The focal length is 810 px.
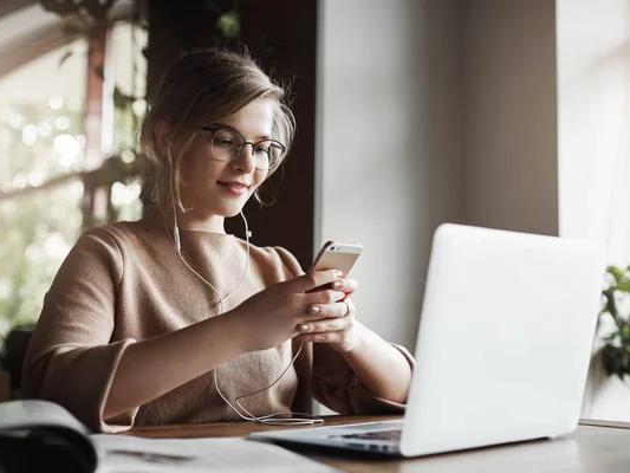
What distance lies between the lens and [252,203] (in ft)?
8.78

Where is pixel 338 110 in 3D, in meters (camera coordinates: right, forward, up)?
(0.07, 2.51, 0.39)

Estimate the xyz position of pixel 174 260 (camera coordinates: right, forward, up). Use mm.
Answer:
(-250, 1430, -43)

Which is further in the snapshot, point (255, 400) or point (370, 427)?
point (255, 400)

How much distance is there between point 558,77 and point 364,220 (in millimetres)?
729

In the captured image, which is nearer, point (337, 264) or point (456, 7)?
point (337, 264)

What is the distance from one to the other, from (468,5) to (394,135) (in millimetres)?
573

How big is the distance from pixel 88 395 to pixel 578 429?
65 centimetres

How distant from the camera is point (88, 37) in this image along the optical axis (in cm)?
321

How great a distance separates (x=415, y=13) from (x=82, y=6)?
1.31 m

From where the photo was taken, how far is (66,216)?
3.23 m

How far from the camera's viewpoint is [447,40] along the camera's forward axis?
2.79 metres

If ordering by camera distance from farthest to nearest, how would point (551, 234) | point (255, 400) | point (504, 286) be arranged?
point (551, 234) > point (255, 400) > point (504, 286)

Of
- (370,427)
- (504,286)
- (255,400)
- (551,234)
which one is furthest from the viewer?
(551,234)

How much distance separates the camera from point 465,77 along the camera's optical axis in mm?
2786

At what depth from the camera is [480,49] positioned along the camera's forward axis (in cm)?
275

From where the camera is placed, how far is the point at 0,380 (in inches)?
110

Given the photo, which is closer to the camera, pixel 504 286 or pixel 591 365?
pixel 504 286

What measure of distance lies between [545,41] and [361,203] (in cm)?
76

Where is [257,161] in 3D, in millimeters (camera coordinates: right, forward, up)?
(-102, 1418, 132)

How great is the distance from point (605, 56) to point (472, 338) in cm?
199

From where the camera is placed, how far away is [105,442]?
2.52 ft

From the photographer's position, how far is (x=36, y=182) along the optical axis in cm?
329
